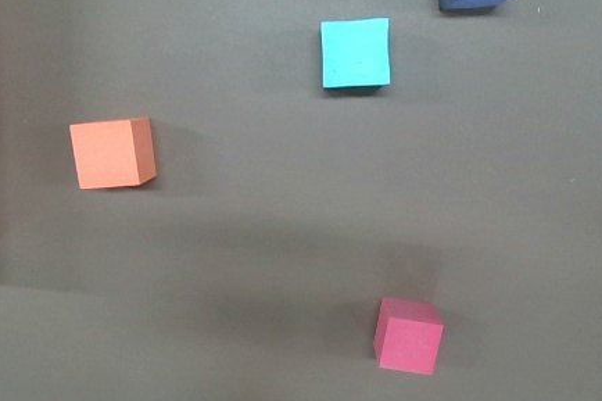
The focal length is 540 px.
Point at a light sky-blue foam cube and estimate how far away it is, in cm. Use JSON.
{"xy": [354, 45], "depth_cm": 48.7}
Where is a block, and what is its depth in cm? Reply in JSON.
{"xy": [114, 151], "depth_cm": 51.2}
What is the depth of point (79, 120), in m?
0.56
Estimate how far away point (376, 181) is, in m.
0.58
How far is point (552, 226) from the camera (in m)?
0.59
